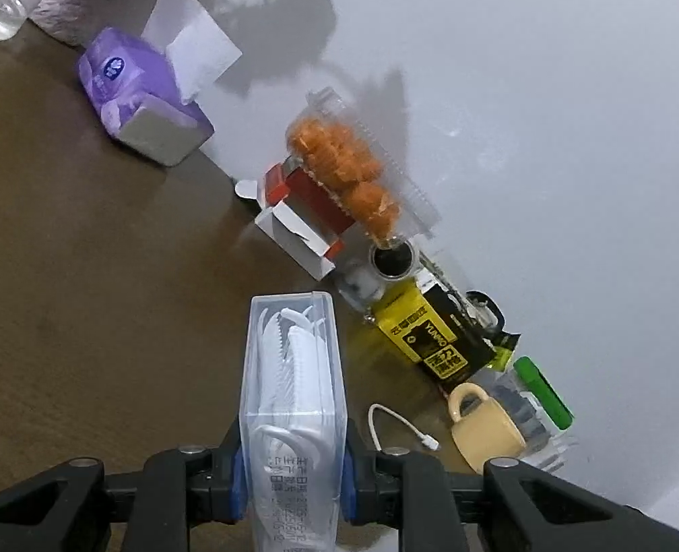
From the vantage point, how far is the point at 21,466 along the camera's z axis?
0.477ft

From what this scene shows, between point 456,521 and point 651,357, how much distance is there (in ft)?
3.692

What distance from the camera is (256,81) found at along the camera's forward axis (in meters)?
0.645

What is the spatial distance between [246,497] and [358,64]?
648 mm

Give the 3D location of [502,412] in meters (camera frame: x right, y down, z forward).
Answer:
(0.230, 0.187, 0.660)

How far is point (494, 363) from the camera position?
0.816 meters

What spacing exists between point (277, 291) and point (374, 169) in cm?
21.3

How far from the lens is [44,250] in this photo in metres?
0.240

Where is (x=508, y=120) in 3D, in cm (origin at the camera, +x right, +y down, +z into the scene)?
(26.0, -23.8, 71.2)

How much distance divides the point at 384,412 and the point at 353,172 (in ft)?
0.908

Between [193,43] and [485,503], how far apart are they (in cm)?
46.9

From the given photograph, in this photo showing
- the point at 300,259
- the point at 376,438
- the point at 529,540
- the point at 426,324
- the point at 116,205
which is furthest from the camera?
the point at 426,324

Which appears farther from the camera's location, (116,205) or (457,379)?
(457,379)

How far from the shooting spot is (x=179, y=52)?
444mm

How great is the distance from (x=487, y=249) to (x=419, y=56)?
12.89 inches

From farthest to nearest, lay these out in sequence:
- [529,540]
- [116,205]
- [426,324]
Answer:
[426,324] > [116,205] > [529,540]

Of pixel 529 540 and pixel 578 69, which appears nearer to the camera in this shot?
pixel 529 540

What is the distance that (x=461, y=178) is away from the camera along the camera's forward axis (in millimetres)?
747

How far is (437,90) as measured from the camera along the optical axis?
683mm

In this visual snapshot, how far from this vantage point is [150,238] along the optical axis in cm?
35.9

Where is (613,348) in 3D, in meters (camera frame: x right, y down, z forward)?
(0.574, 0.140, 0.927)

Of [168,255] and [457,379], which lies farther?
[457,379]

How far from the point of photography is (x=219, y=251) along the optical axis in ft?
1.490
